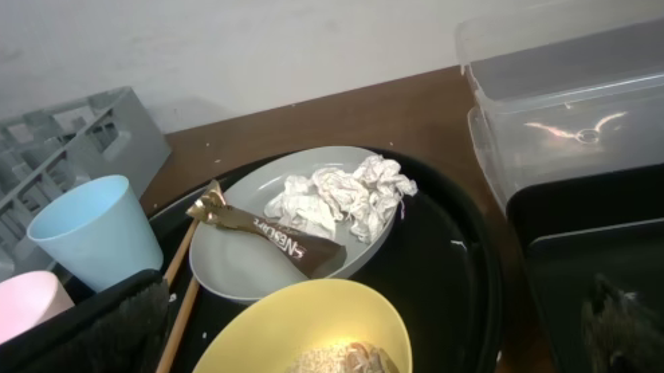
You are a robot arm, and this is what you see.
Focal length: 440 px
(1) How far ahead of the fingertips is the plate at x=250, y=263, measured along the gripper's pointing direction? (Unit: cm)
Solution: 21.1 centimetres.
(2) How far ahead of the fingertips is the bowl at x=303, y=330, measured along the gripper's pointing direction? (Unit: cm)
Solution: 12.3 centimetres.
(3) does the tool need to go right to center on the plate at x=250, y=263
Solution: Nope.
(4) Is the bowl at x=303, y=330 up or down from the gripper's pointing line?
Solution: Down.
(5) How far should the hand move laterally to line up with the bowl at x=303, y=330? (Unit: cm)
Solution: 4.4 centimetres left.
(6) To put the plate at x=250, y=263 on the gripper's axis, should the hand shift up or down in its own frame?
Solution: Down.
